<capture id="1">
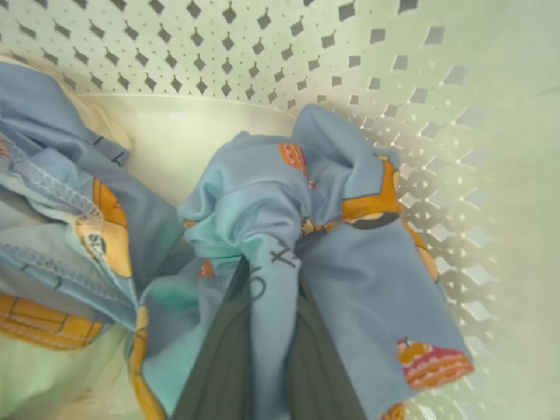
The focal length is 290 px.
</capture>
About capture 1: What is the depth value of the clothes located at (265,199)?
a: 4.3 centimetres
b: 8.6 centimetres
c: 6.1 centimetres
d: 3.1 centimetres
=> b
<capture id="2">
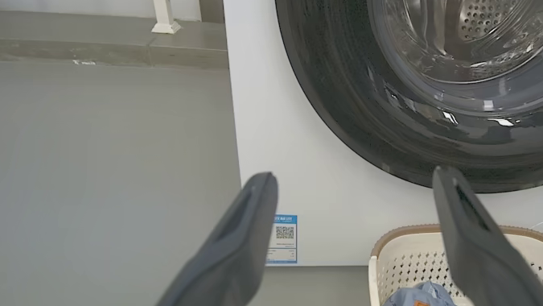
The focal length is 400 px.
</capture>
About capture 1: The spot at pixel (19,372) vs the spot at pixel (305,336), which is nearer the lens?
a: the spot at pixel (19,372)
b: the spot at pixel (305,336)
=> b
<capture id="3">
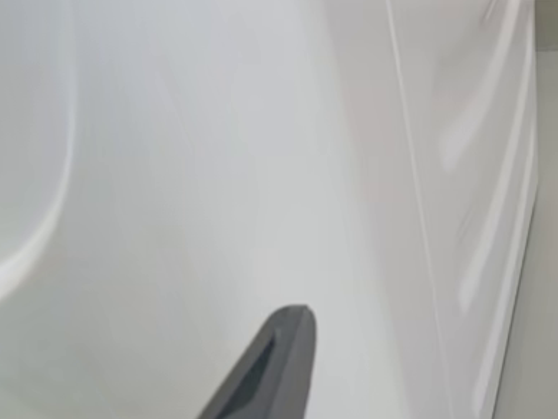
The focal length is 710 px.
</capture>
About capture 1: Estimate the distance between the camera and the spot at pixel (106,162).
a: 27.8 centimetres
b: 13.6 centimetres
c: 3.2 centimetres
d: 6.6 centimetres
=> b
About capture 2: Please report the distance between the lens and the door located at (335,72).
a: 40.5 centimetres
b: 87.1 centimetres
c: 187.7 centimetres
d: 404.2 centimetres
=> a
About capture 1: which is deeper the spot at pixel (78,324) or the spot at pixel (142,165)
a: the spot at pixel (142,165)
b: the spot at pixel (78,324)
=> a
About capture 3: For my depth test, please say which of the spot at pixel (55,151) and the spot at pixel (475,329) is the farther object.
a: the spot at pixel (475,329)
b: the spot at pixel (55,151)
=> a
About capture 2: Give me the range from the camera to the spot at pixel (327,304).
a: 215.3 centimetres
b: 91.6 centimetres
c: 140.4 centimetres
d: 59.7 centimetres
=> d
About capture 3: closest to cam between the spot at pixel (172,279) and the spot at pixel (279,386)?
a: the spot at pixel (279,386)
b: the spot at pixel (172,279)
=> a
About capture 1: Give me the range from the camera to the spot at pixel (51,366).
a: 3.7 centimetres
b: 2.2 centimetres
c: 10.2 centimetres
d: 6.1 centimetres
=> c
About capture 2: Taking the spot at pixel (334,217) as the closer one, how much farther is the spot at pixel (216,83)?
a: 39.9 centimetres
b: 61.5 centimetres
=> b
